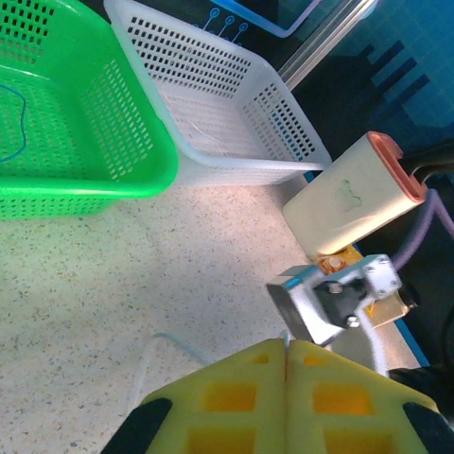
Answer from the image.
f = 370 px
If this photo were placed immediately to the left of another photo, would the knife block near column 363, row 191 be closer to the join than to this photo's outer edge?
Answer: yes
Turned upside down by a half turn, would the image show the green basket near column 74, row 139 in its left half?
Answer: no
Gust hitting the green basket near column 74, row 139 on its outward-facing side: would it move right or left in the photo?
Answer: right
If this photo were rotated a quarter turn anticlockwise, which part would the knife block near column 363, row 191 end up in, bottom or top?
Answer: top
